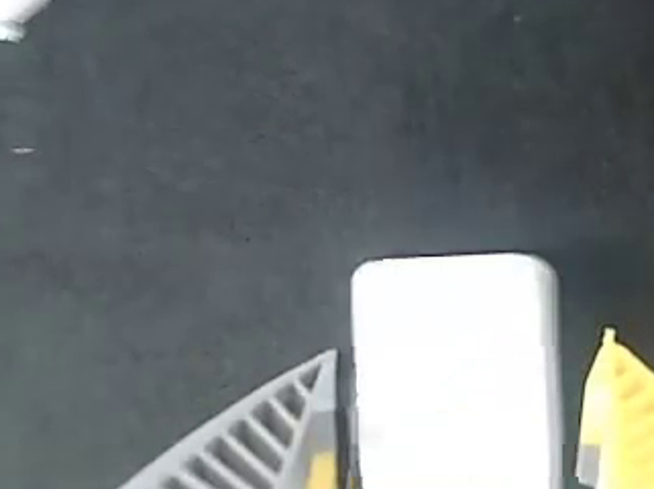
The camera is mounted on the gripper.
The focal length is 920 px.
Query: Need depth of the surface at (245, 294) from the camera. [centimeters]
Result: Relative to the camera, the surface at (245, 294) sits at a depth of 18.8 centimeters.
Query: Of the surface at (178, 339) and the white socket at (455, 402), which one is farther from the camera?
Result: As for the white socket at (455, 402) and the surface at (178, 339), the farther away is the surface at (178, 339).
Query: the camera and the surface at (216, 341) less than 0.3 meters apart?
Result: yes
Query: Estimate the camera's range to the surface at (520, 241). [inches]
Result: In camera coordinates, the surface at (520, 241) has a depth of 6.4 inches.
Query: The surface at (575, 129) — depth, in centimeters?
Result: The distance from the camera to the surface at (575, 129) is 15.9 centimeters.
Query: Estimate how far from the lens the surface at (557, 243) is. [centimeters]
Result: The camera is separated from the surface at (557, 243) by 16.0 centimeters.
